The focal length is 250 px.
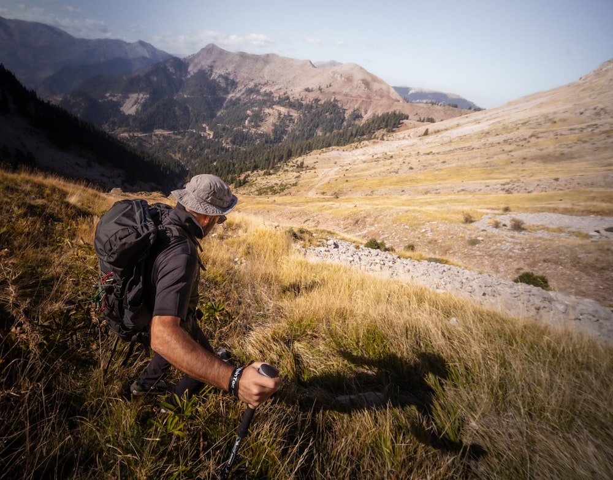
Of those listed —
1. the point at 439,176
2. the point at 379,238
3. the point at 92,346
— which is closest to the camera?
the point at 92,346

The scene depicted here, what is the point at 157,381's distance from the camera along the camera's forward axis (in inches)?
77.4

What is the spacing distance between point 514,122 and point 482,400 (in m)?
106

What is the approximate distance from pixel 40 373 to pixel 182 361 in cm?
124

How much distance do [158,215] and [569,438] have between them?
340 cm

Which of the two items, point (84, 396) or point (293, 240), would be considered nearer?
point (84, 396)

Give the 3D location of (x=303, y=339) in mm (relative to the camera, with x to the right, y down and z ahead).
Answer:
(-39, 1161, 2920)

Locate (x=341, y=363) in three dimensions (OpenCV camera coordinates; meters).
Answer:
(0.35, 1.25, 2.54)

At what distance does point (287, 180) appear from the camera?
7862 centimetres

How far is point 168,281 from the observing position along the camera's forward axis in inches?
59.2

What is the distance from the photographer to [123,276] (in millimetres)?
1614

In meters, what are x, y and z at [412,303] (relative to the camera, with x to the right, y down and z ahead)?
(1.58, 0.95, 3.75)

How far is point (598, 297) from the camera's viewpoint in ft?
30.8

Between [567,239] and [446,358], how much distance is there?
18.2m

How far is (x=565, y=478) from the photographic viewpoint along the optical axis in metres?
1.53

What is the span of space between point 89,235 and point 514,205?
32231 mm

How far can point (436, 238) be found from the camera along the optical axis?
60.6 ft

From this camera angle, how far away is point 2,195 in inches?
205

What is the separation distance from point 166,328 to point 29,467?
914 mm

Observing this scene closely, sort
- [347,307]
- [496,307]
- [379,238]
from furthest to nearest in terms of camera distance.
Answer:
[379,238] > [496,307] > [347,307]

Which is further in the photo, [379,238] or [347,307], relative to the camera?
[379,238]

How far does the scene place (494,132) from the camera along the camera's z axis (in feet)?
240

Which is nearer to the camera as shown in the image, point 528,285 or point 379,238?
point 528,285
